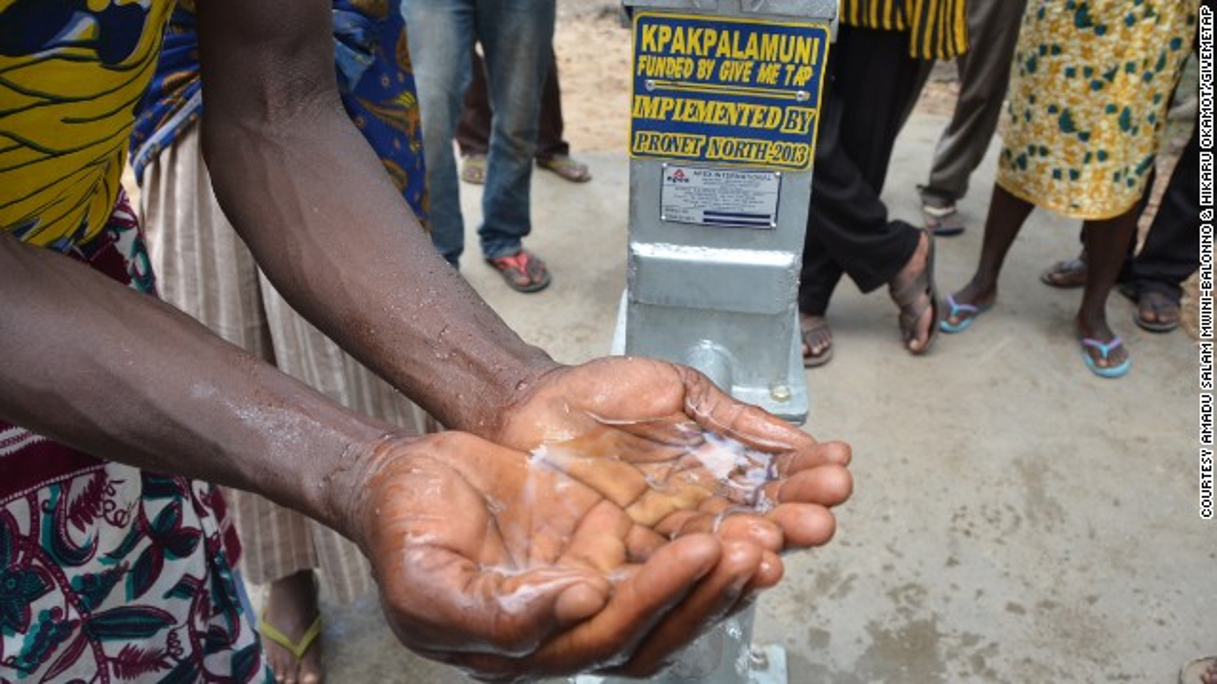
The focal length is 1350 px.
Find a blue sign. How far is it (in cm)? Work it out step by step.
Position in the image: (727, 90)
Edges: (634, 84), (818, 95)
Span in the image = √((818 - 634)² + (95 - 84)²) = 184 px
Real span ≈ 20.0 cm
Depth = focal length × real span / span in the image = 1350 × 20.0 / 184 = 146.7 cm
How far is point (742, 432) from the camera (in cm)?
135.1
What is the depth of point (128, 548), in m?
1.417
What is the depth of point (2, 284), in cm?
124.4
